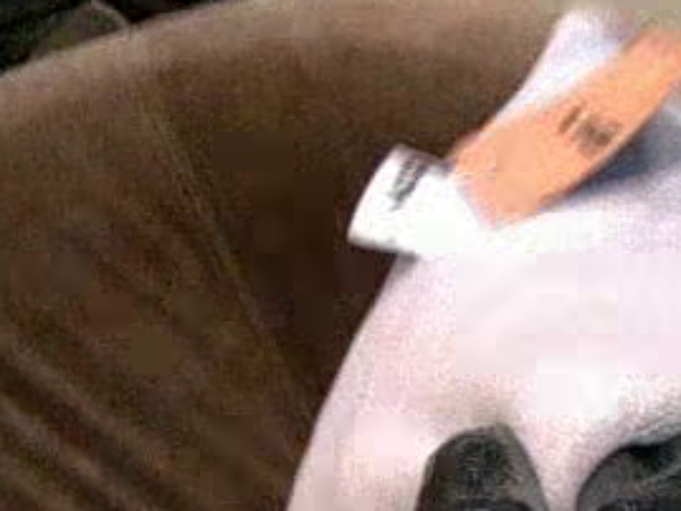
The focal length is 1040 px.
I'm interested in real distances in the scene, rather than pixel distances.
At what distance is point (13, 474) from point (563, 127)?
0.396 meters

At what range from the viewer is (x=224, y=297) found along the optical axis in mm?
495

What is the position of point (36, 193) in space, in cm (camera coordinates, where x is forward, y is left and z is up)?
(50.7, 14.0, 2.7)

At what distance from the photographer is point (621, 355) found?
0.107m

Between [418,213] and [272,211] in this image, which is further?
[272,211]

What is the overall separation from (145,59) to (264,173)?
88 mm

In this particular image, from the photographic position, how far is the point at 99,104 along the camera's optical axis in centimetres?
51.6

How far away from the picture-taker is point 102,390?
0.501m

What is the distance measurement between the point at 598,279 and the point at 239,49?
37.8cm

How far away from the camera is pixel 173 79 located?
0.507 metres

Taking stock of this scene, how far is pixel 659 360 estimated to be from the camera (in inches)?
4.16

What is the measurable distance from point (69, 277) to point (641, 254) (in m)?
0.395

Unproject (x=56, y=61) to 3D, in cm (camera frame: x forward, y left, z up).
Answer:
(54.2, 13.8, 9.3)

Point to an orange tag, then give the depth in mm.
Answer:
(575, 125), 181 mm

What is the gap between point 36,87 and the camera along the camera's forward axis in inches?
21.00

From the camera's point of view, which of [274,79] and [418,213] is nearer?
[418,213]

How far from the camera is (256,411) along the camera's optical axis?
495mm
